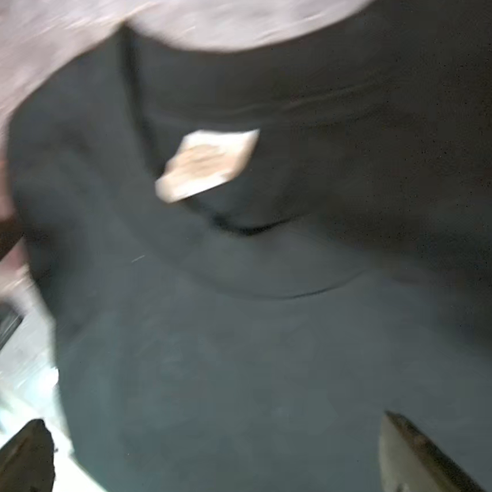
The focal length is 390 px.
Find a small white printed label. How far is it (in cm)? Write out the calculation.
Pixel: (210, 159)
Endpoints: (196, 131), (216, 186)
Apparent size = sqrt((216 - 196)**2 + (186 - 131)**2) = 59 px
Physical size ~ 2.5 cm
Depth = focal length * physical size / apparent size = 390 * 2.5 / 59 = 16.5 cm
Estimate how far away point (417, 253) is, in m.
0.135
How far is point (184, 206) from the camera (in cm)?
18.7
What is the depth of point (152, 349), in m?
0.212
